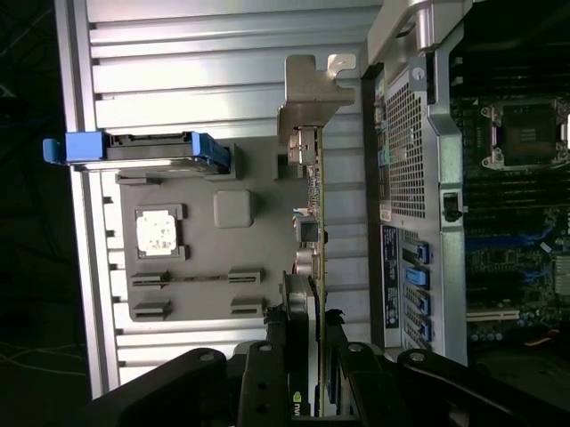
**Question:** the spot at pixel (x=36, y=250) or the spot at pixel (x=119, y=174) nearer to camera
[A] the spot at pixel (x=119, y=174)
[B] the spot at pixel (x=36, y=250)
**Answer:** A

**Question:** What's the distance to the spot at pixel (x=561, y=334) from the camera position?
[A] 35 cm
[B] 16 cm
**Answer:** A

**Question:** If I'm looking through this camera, how far away is the spot at pixel (x=71, y=222)?
[A] 123 cm
[B] 87 cm
**Answer:** A

